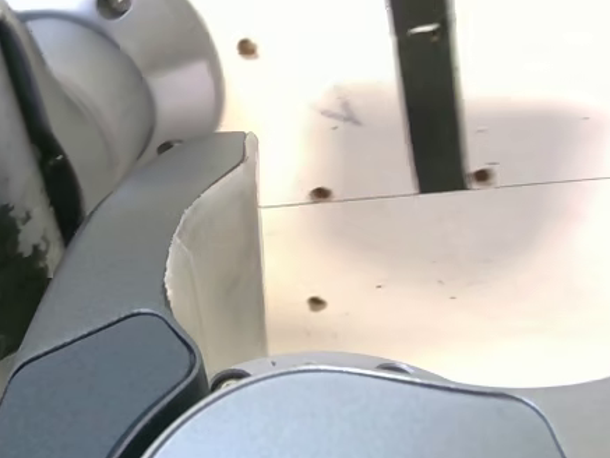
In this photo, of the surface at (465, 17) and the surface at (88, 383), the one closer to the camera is the surface at (88, 383).
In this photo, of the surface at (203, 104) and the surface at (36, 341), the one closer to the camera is the surface at (36, 341).
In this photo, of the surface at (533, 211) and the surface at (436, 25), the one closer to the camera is the surface at (436, 25).
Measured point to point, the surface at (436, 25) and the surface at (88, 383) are 16.3 centimeters apart.
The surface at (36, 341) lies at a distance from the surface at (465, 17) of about 16.5 centimeters.
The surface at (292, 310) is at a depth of 28.4 centimeters.
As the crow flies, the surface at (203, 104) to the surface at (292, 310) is 12.4 centimeters.
